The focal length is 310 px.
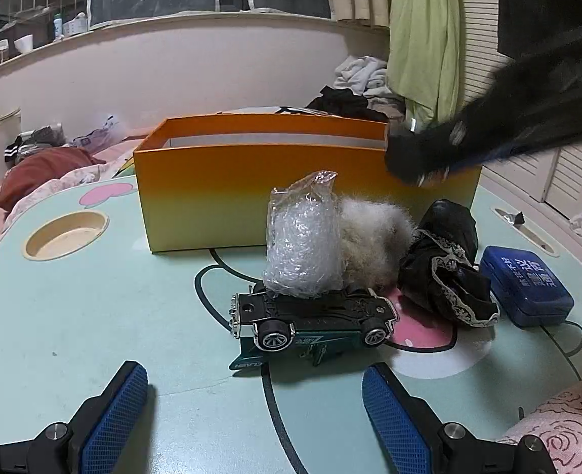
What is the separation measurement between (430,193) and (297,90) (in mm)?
1361

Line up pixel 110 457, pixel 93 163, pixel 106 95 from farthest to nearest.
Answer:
pixel 106 95, pixel 93 163, pixel 110 457

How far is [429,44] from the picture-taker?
0.951 meters

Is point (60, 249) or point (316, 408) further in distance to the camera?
point (60, 249)

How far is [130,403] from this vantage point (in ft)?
0.272

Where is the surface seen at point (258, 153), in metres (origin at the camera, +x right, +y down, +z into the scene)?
(-0.017, -0.047, 0.170)

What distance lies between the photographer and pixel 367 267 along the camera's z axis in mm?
141

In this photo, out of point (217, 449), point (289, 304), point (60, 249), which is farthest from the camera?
point (60, 249)

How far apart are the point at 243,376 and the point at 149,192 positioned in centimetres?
11.5

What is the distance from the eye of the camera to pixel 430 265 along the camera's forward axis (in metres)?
0.143

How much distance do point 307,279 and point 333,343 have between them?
0.029 m

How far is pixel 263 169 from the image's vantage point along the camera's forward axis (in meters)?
0.175

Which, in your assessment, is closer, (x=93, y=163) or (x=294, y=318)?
(x=294, y=318)

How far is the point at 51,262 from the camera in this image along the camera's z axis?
0.550 ft

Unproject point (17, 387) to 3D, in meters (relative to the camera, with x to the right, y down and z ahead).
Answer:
(-0.121, 0.063, 0.086)

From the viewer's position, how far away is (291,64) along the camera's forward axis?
4.323 feet

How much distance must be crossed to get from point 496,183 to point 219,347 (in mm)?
1190

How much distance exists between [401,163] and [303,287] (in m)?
0.059

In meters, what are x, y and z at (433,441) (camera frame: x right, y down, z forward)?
(0.040, 0.051, 0.062)

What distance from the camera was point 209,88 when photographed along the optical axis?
127.5cm

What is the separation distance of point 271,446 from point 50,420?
0.090 m

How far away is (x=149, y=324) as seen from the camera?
0.437ft

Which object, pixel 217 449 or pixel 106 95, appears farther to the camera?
pixel 106 95
